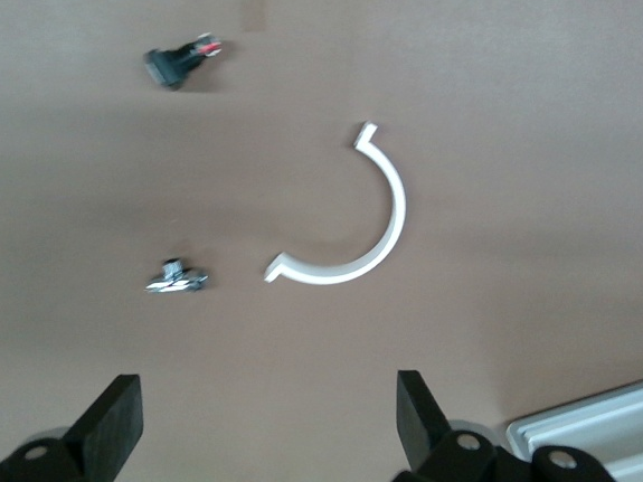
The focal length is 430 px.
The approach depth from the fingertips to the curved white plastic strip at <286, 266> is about 29.7 cm.
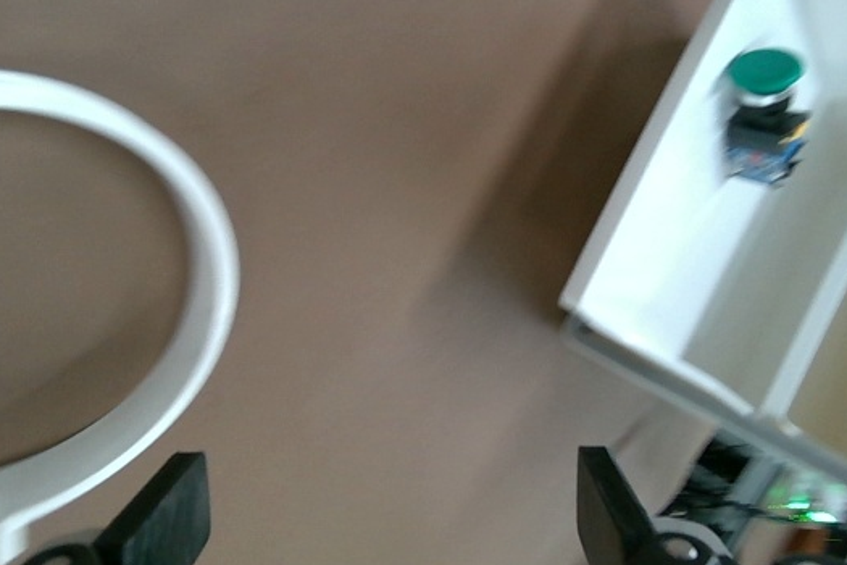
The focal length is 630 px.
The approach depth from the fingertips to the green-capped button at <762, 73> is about 18.4 cm.
